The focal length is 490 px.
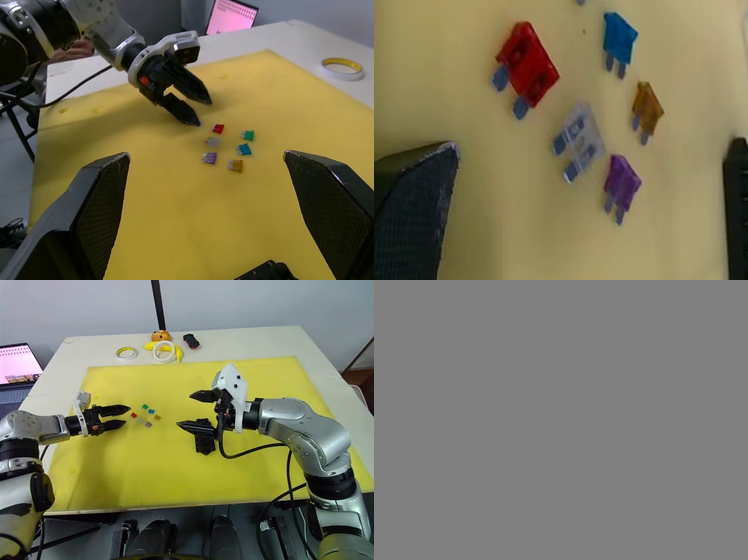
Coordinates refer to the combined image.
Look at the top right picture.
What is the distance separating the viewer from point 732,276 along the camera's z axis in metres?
0.286

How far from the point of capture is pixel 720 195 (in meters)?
0.275

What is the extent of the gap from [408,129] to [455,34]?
0.024 metres

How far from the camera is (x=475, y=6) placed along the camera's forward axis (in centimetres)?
10.9

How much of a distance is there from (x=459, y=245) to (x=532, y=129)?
0.037 meters

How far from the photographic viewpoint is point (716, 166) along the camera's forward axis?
0.270m

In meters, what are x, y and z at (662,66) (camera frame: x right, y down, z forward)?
(0.043, -0.031, 0.202)

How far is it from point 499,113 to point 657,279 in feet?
0.365

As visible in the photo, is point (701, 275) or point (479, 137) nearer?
point (479, 137)

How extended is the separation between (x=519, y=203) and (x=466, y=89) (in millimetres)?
32

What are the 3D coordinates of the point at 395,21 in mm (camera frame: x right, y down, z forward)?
(-31, -22, 91)

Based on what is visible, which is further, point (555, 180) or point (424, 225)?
point (555, 180)

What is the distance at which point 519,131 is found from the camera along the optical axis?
4.79 inches

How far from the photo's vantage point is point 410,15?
3.69 inches

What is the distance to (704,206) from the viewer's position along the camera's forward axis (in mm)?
250

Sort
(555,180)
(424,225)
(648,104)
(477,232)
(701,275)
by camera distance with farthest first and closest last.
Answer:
(701,275)
(648,104)
(555,180)
(477,232)
(424,225)

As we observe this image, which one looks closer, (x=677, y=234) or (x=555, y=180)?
(x=555, y=180)

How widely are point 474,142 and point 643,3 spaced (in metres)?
0.108

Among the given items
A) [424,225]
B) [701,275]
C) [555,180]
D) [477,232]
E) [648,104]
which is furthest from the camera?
[701,275]

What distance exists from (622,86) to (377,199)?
0.116 meters

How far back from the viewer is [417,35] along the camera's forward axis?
9.6 centimetres

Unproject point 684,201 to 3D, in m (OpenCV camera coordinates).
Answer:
(0.057, 0.028, 0.223)

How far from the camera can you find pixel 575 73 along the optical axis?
14.5 centimetres
